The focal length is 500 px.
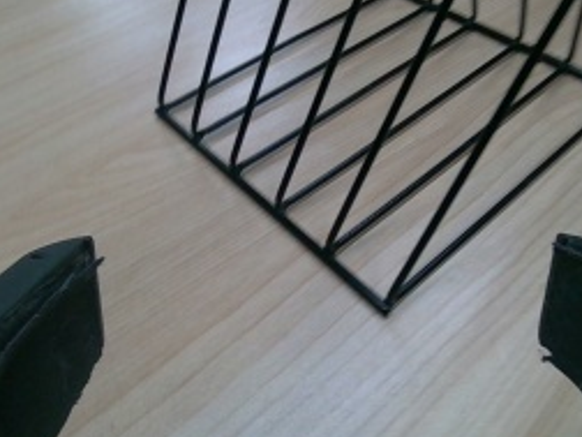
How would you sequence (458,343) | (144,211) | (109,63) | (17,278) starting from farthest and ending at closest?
(109,63) → (144,211) → (458,343) → (17,278)

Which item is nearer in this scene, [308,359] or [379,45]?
[308,359]

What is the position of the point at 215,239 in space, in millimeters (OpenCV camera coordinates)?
(-32, 9, 211)

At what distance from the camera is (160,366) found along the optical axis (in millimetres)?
176

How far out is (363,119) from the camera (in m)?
0.259

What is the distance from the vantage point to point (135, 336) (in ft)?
0.601

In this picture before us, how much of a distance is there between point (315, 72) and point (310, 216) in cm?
10.4

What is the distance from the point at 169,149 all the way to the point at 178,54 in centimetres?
8.2

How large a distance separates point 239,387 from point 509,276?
11.3 centimetres

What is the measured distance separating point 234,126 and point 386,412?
15.6 cm

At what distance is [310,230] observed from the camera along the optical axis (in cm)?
21.4

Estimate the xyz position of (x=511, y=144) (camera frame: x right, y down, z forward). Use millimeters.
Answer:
(106, -36, 248)

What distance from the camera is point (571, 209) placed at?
22.2 cm

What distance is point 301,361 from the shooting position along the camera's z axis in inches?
7.00

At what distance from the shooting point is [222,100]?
10.58 inches

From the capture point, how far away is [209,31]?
0.312 meters

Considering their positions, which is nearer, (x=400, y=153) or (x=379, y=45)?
(x=400, y=153)
